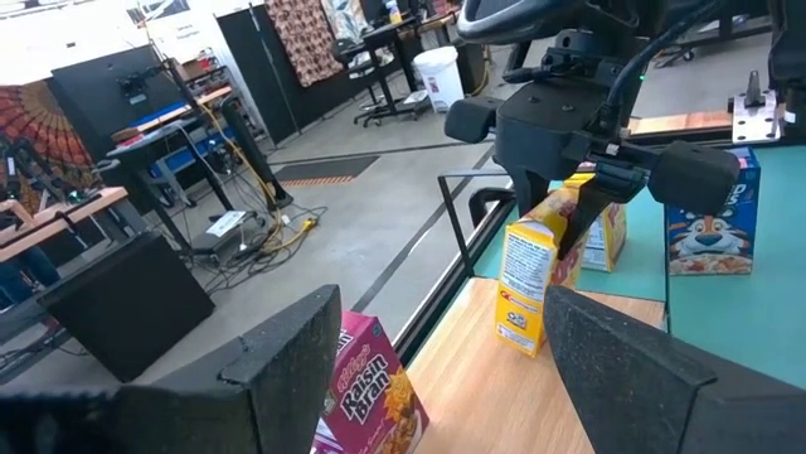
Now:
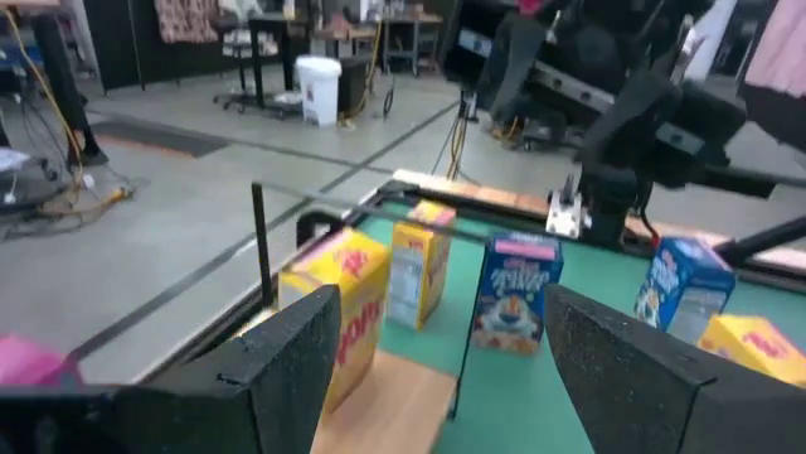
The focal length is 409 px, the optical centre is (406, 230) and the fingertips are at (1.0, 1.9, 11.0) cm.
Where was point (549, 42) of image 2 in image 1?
out of view
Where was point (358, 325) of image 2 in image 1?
[560, 266]
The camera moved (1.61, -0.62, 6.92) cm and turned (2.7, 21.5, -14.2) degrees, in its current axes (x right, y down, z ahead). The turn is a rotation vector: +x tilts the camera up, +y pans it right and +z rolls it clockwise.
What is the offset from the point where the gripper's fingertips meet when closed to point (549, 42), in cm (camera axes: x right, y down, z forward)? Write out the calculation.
Same point in image 1: out of view, so can't triangulate
Depth ≈ 26.1 cm
Right of the camera = (x − centre x) × depth / focal length = (549 − 406) × 26.1 / 409 = 9.1 cm
Down from the camera = (y − centre y) × depth / focal length = (42 − 230) × 26.1 / 409 = -12.0 cm
From the fingertips = (right, down, depth) − fingertips = (9.1, -12.0, 26.1) − (1.0, 1.9, 11.0) = (8.1, -13.9, 15.1) cm
Would closing now pinch that exact spot? no
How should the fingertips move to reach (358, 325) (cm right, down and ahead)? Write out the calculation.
Same point in image 1: (560, 266)
Lens distortion: small
Without the rotation = (560, 266) rotated by (-2.7, -21.5, 14.2) degrees = (387, 299)
Disparity in x = 387 − 358 = 29 px
Pixels from centre = 387 − 406 = -19 px
Depth = (focal length × move right − pixels from centre × move ahead) / disparity = (409 × 1.61 − (-19) × 6.92) / 29 = (658.49 − (-131.48)) / 29 = 789.97 / 29 = 27.2 cm
Right of the camera = (x − centre x) × depth / focal length = (358 − 406) × 27.2 / 409 = -3.2 cm
Down from the camera = (y − centre y) × depth / focal length = (325 − 230) × 27.2 / 409 = 6.3 cm
From the fingertips = (right, down, depth) − fingertips = (-3.2, 6.3, 27.2) − (1.0, 1.9, 11.0) = (-4.2, 4.4, 16.2) cm
Would closing now pinch that exact spot? no
